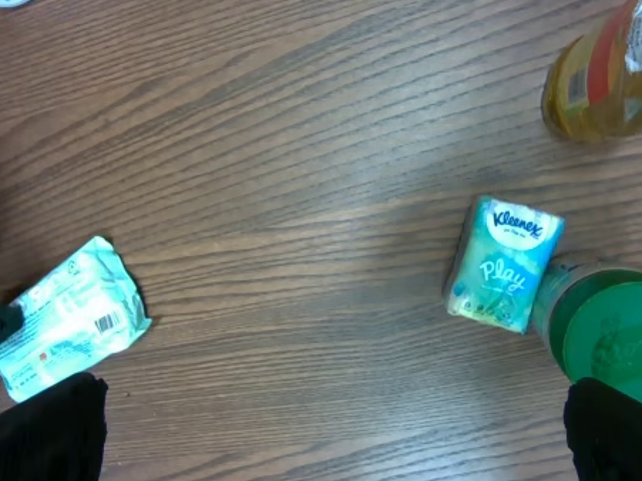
The horizontal direction the green-lidded jar must move in the image to reach the packet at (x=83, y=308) is left.
The vertical direction in the picture that takes the green-lidded jar to the barcode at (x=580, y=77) is up.
The displacement taking the tissue pack at (x=510, y=236) to the green-lidded jar at (x=624, y=329), expressed in the camera's left/right, up/down and forward/back, is 1 inch to the right, 2 inches down and 2 inches back.
